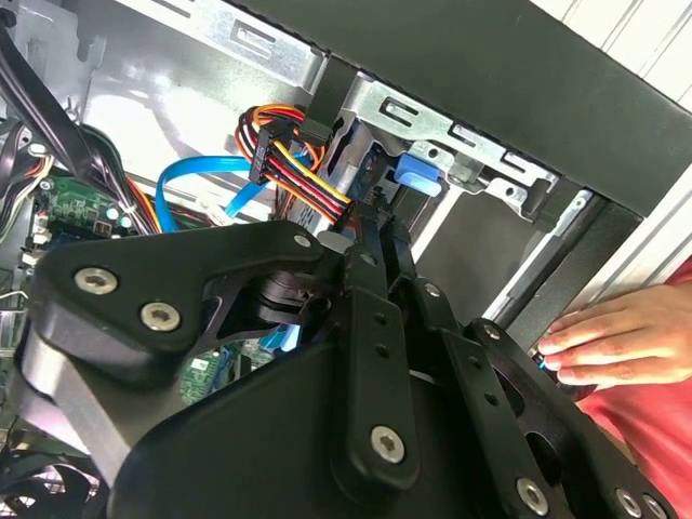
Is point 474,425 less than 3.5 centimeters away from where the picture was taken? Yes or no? No.
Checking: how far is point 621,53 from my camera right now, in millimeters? About 300 millimeters.
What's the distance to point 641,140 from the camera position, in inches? About 5.6 inches.
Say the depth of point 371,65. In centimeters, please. About 12.0 centimeters.
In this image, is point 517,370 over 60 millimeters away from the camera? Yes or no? Yes.
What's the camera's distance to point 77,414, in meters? About 0.066 meters.
